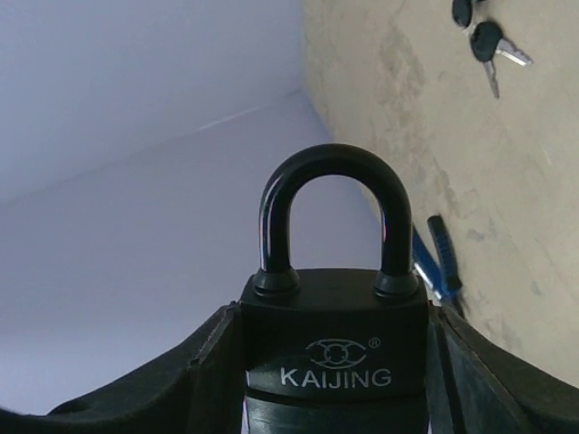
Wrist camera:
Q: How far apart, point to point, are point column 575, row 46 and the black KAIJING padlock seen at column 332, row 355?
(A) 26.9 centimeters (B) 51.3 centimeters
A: (A) 26.9 centimeters
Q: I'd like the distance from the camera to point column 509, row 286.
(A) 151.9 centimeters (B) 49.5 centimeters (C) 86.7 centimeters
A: (B) 49.5 centimeters
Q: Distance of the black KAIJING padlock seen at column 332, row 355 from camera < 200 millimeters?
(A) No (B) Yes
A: (B) Yes
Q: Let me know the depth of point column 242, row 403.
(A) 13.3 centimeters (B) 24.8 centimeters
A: (A) 13.3 centimeters
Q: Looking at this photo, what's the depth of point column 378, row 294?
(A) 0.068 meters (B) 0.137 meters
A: (B) 0.137 meters
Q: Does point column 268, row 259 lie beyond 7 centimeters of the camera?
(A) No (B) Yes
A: (B) Yes
